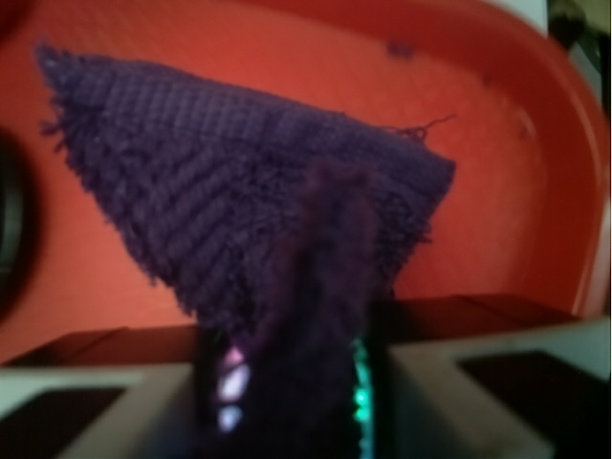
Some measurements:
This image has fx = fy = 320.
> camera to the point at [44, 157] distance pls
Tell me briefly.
The point at [44, 157] sits about 11.1 cm away.
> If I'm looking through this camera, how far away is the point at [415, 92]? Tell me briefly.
Somewhere near 10.6 cm.
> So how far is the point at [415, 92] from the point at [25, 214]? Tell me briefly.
About 14.7 cm, straight-line.
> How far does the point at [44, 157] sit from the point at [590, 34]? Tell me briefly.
Around 22.2 cm, point to point.
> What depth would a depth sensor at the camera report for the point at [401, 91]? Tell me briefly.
Roughly 10.6 cm.
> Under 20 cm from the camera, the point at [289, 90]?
Yep.
